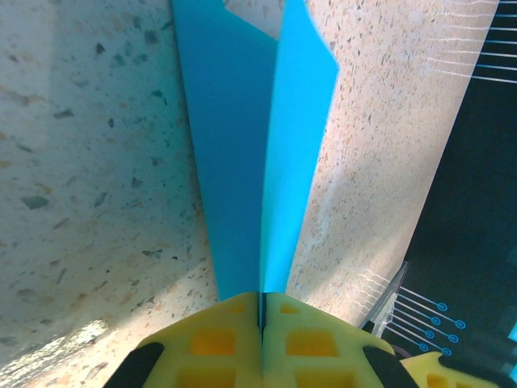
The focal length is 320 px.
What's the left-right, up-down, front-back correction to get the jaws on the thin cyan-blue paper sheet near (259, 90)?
Left by 0 centimetres, up by 6 centimetres, forward by 2 centimetres
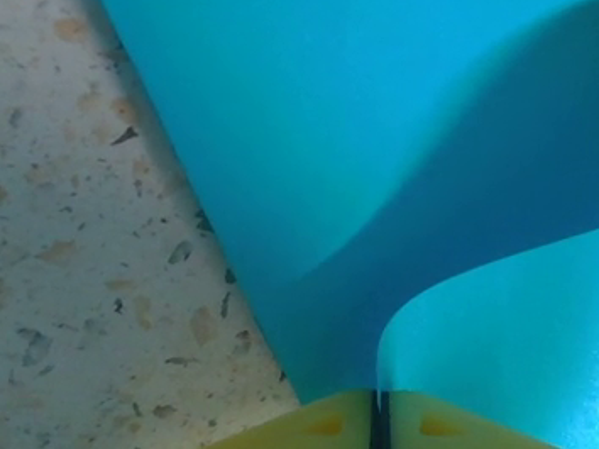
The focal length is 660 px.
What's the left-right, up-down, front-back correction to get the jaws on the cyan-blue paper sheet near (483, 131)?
Right by 2 centimetres, up by 3 centimetres, forward by 3 centimetres
